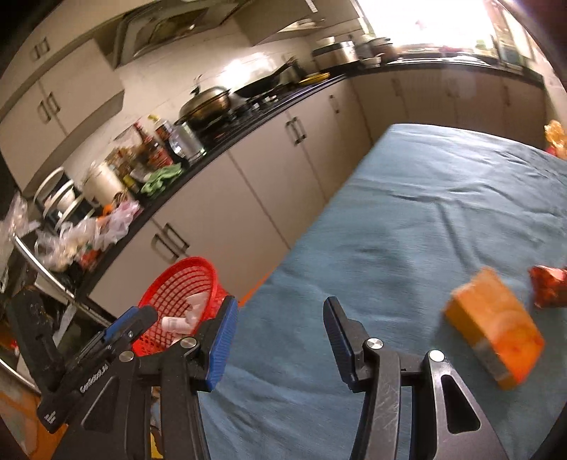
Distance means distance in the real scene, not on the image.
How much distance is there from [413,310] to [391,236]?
92 mm

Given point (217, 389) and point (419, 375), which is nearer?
point (419, 375)

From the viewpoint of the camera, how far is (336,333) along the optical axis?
88 millimetres

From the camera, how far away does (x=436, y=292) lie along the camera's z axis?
0.156 m

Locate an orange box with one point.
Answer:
(496, 336)

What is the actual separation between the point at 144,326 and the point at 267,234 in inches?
35.28

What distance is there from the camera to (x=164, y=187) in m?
0.704

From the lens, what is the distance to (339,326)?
88 mm

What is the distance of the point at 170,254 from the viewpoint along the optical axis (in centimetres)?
74.7

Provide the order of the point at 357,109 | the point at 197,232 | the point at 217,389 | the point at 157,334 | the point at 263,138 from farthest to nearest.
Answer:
the point at 357,109
the point at 263,138
the point at 197,232
the point at 157,334
the point at 217,389

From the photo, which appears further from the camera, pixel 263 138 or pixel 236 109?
pixel 236 109

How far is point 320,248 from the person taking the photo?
255 mm

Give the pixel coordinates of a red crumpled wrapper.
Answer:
[549, 287]

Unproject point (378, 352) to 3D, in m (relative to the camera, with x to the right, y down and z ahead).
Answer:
(0.037, 0.041, 0.069)

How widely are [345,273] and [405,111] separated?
4.944ft

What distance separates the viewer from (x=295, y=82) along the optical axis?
53.38 inches

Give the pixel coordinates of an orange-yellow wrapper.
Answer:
(555, 136)

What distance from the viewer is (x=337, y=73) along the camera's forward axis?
3.845ft

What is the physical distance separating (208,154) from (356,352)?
0.833 meters

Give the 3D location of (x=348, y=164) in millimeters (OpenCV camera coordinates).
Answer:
(472, -545, 1361)
